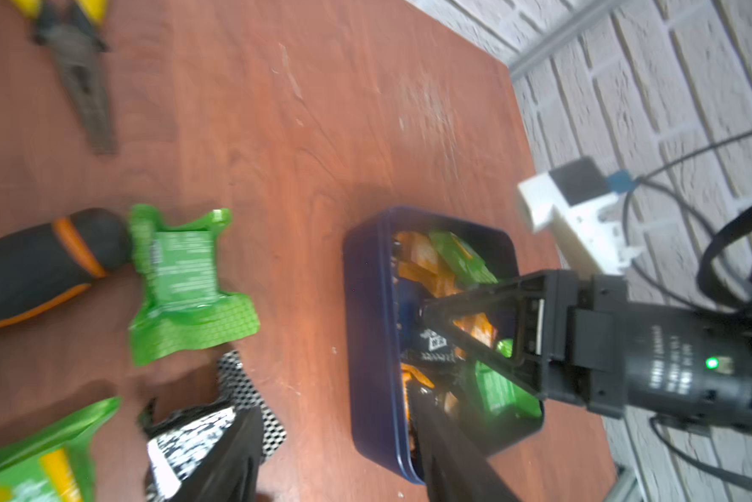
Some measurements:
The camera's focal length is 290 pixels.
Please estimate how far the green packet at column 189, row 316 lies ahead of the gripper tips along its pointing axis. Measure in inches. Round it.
Something like 3 in.
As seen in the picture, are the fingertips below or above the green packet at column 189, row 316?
In the picture, the fingertips are below the green packet at column 189, row 316.
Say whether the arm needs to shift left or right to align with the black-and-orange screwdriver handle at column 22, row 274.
Easy: left.
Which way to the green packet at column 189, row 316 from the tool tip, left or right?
Left, that's it.
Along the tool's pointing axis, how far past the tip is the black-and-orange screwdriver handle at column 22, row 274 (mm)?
60 mm forward.
